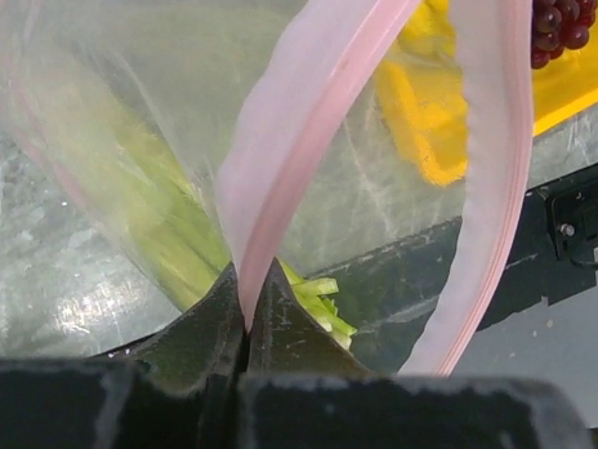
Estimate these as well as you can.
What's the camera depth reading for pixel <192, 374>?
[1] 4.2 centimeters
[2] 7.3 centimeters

[2] 7.3 centimeters

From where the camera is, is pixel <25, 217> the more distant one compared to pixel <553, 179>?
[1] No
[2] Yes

[1] No

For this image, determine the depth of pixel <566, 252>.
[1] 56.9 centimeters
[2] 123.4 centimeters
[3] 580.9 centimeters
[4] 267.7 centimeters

[1] 56.9 centimeters

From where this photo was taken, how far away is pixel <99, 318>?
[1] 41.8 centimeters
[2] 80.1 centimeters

[1] 41.8 centimeters

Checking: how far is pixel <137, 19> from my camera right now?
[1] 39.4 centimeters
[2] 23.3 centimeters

[1] 39.4 centimeters

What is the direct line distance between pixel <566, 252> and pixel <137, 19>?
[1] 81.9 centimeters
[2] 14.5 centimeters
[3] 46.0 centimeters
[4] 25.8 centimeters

[3] 46.0 centimeters

